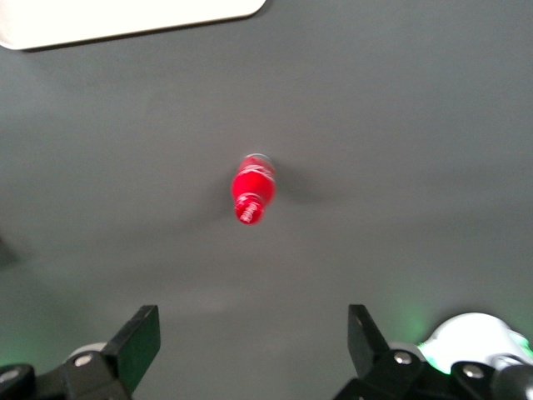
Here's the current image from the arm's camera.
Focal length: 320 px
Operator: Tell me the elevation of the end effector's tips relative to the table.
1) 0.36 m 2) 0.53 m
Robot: 1
